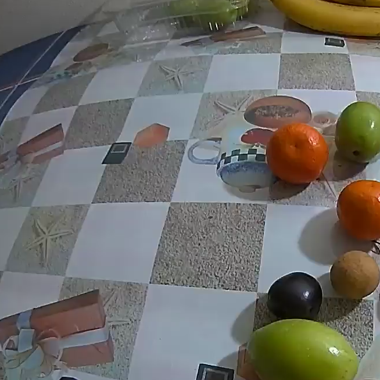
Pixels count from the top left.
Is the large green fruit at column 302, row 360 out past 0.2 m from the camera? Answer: No
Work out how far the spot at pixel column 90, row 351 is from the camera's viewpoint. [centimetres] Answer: 20 cm
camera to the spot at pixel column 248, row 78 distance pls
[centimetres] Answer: 32 cm
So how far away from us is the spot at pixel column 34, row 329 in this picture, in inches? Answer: 9 in
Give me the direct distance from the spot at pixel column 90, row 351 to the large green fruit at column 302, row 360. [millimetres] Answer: 130 mm
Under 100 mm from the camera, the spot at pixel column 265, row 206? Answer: No
